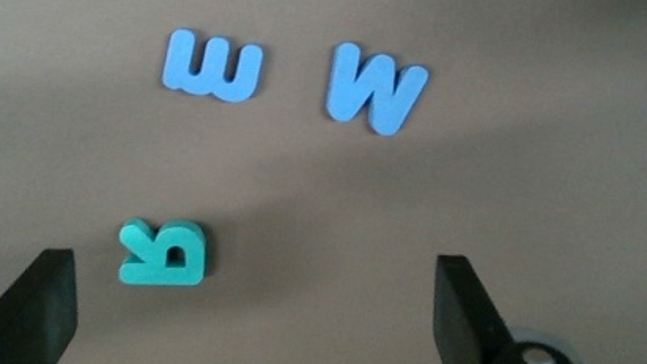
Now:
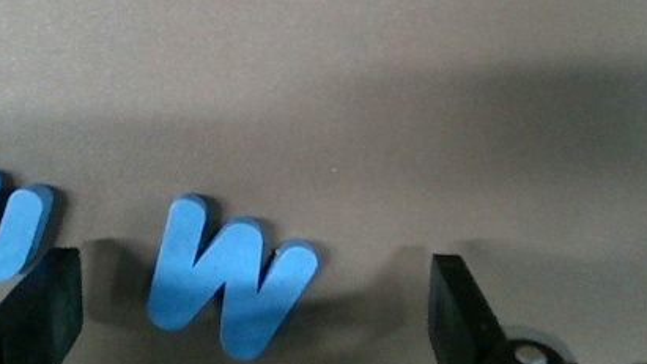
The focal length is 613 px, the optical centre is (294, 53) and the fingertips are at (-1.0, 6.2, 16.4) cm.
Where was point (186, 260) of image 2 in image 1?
[350, 79]
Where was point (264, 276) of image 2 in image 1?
[396, 85]
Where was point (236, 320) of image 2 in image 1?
[382, 112]
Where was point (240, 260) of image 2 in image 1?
[381, 77]
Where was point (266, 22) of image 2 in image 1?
out of view
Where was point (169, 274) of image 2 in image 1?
[340, 89]
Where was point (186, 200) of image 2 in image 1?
[347, 43]
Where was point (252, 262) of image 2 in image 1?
[389, 78]
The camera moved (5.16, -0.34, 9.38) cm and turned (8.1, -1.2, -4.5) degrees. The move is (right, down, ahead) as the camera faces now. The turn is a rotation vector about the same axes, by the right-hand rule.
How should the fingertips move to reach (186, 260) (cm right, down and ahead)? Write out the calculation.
In image 1: (350, 79)
Lens distortion: small
Without the rotation = (350, 79) rotated by (-8.1, 1.2, 4.5) degrees = (358, 172)
Disparity in x = 358 - 186 = 172 px
Pixels from centre = 358 - 294 = 64 px
Depth = (focal length × move right - pixels from centre × move ahead) / disparity = (613 × 5.16 - 64 × 9.38) / 172 = (3163.08 - 600.32) / 172 = 2562.76 / 172 = 14.9 cm
Right of the camera = (x - centre x) × depth / focal length = (186 - 294) × 14.9 / 613 = -2.6 cm
Down from the camera = (y - centre y) × depth / focal length = (260 - 53) × 14.9 / 613 = 5.0 cm
Offset = (right, down, depth) - fingertips = (-2.6, 5.0, 14.9) - (-1.0, 6.2, 16.4) = (-1.6, -1.2, -1.5) cm
Between the fingers? maybe
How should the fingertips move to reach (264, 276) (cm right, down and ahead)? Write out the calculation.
In image 1: (396, 85)
Lens distortion: small
Without the rotation = (396, 85) rotated by (-8.1, 1.2, 4.5) degrees = (405, 182)
Disparity in x = 405 - 264 = 141 px
Pixels from centre = 405 - 294 = 111 px
Depth = (focal length × move right - pixels from centre × move ahead) / disparity = (613 × 5.16 - 111 × 9.38) / 141 = (3163.08 - 1041.18) / 141 = 2121.9 / 141 = 15.0 cm
Right of the camera = (x - centre x) × depth / focal length = (264 - 294) × 15.0 / 613 = -0.7 cm
Down from the camera = (y - centre y) × depth / focal length = (276 - 53) × 15.0 / 613 = 5.5 cm
Offset = (right, down, depth) - fingertips = (-0.7, 5.5, 15.0) - (-1.0, 6.2, 16.4) = (0.3, -0.7, -1.4) cm
Between the fingers? yes
